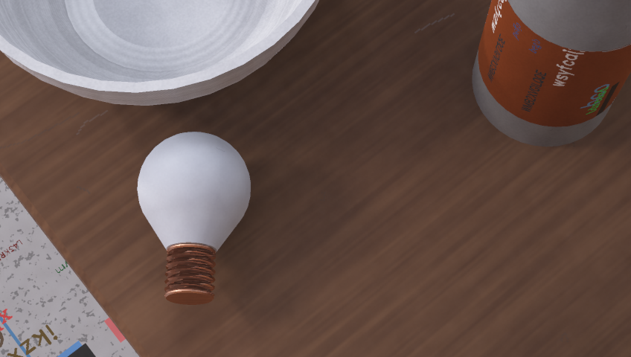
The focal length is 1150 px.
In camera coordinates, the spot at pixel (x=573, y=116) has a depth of 32.7 cm.
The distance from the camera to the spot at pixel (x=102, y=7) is 36.0 cm.
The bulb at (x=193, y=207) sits 31.0 cm from the camera.
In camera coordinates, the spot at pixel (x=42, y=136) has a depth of 34.9 cm.
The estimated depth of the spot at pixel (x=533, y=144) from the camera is 34.7 cm.
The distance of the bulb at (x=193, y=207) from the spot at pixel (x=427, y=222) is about 7.2 cm.
